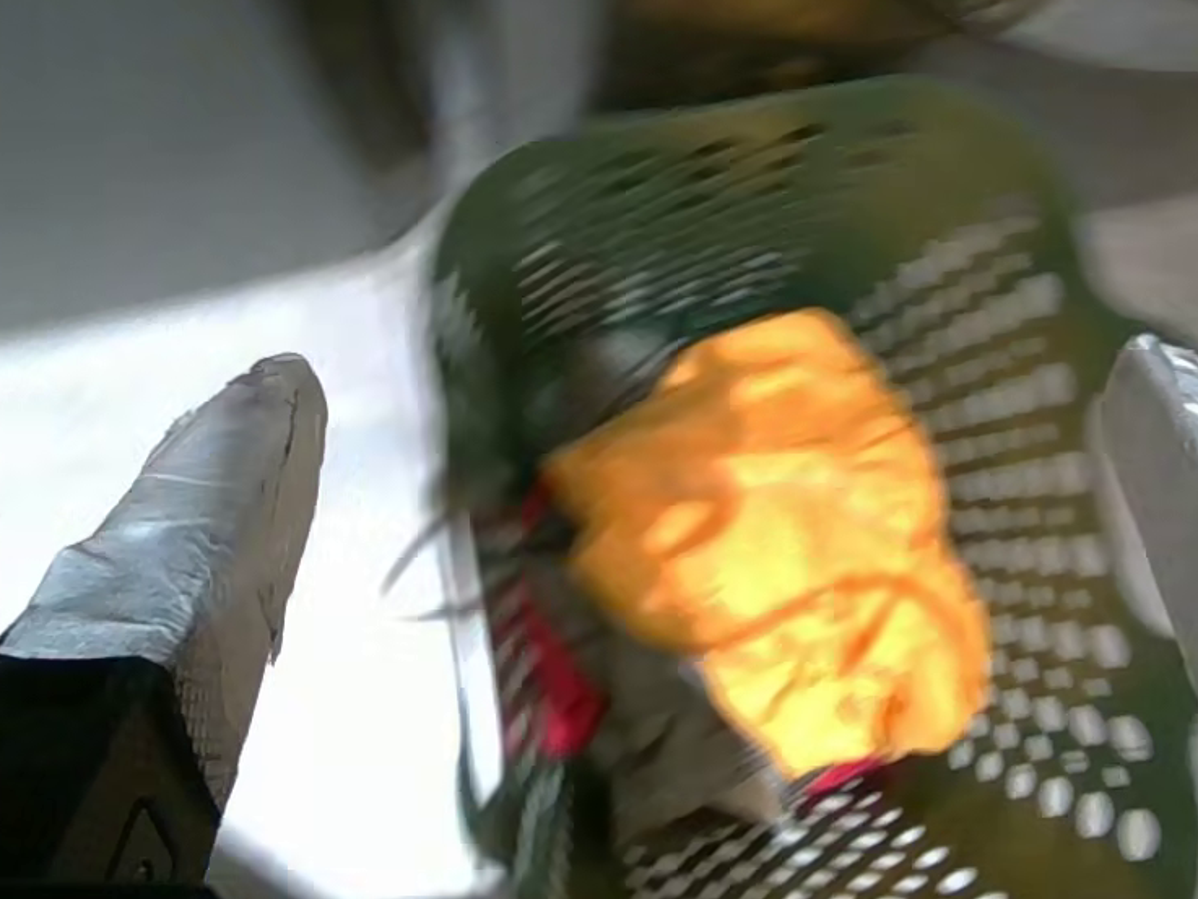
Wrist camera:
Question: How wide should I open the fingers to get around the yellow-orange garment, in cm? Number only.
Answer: 16.5

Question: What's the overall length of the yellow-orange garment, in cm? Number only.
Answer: 23.9

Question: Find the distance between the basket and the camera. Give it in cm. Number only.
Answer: 52.2

